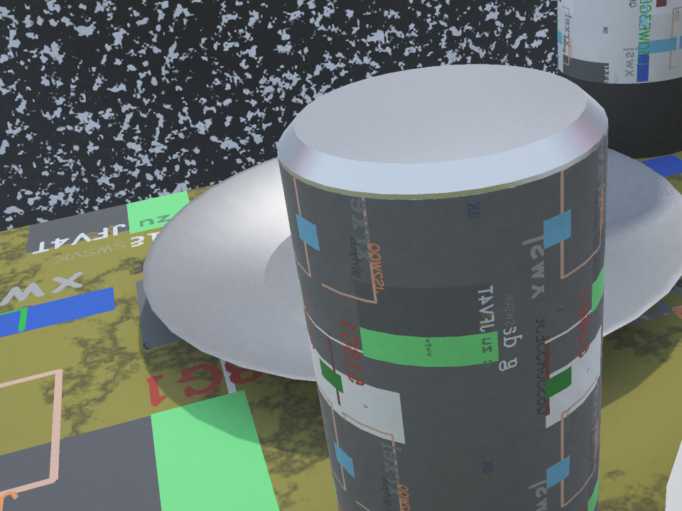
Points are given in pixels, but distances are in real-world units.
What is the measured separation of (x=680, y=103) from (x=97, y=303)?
297mm

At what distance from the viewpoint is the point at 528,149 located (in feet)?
0.47

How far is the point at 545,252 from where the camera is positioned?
0.494 feet

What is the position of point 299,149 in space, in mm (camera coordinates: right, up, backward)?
(-8, 20, -160)

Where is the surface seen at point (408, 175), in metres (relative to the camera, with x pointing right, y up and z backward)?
(0.012, 0.014, -0.143)

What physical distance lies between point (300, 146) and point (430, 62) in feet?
2.10

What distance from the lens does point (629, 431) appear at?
0.25m

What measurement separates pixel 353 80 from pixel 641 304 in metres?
0.52

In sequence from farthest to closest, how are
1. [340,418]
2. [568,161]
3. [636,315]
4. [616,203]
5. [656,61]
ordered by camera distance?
[656,61] > [616,203] > [636,315] > [340,418] > [568,161]

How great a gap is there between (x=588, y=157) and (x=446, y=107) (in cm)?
3.1

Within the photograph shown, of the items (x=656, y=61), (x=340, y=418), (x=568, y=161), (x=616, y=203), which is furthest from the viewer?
(x=656, y=61)

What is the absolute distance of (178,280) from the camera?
1.116 feet

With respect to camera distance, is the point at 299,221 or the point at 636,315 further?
the point at 636,315

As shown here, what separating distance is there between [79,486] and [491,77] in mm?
180

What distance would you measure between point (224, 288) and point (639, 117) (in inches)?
8.95

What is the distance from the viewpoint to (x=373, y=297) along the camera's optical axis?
156 millimetres

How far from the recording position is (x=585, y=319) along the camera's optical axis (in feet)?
0.54

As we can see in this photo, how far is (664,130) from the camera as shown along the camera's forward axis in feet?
1.39

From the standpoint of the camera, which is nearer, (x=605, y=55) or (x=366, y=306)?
(x=366, y=306)

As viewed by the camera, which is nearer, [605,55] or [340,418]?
[340,418]

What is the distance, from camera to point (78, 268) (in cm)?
39.9

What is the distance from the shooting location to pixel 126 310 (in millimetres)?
358

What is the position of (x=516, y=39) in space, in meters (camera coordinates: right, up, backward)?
(0.165, 0.203, -0.786)
